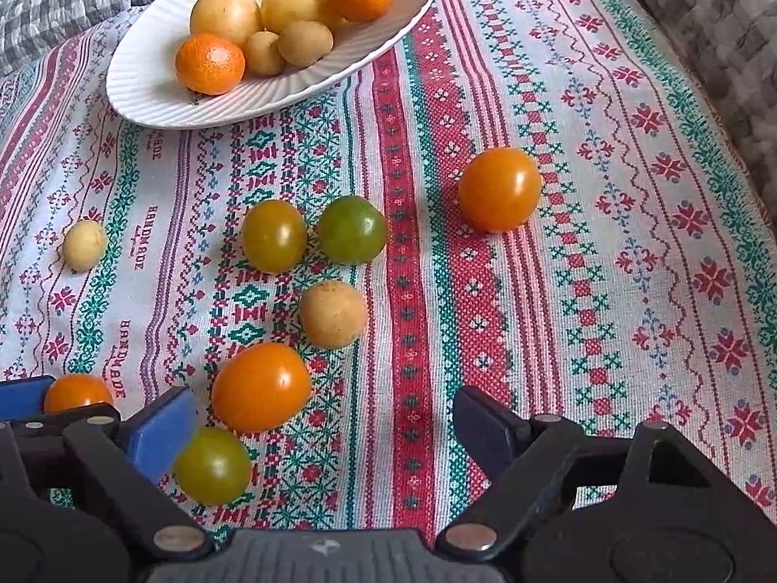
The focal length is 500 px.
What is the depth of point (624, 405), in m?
0.145
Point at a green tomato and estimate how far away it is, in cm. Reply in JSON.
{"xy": [213, 464], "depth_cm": 16.2}
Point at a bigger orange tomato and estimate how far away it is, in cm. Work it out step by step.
Position in the image: (262, 386)
Edges: (235, 355), (284, 423)
Span in the image = sqrt((284 - 235)**2 + (423 - 355)**2) = 84 px
Physical span ~ 3.0 cm
Depth = focal length * physical span / span in the image = 500 * 3.0 / 84 = 17.9 cm
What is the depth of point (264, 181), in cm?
24.2
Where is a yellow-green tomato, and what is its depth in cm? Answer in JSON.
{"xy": [273, 234], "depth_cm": 20.2}
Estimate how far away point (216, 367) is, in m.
0.201
